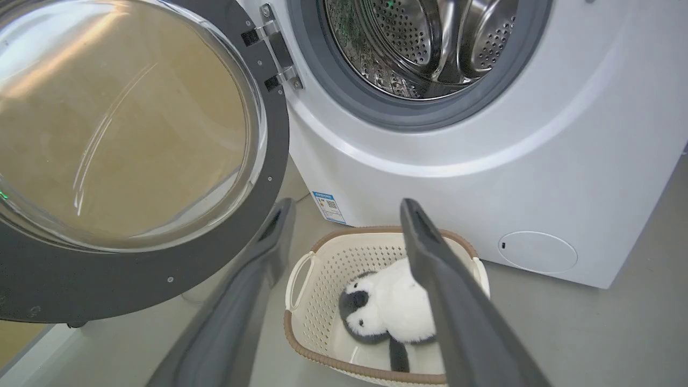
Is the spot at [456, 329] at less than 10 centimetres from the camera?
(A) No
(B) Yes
(B) Yes
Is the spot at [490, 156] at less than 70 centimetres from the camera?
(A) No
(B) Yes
(B) Yes
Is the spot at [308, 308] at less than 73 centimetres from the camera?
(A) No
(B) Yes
(B) Yes
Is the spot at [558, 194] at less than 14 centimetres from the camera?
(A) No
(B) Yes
(A) No
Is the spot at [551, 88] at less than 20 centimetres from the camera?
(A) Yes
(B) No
(B) No
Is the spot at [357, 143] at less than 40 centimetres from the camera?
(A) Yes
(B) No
(B) No
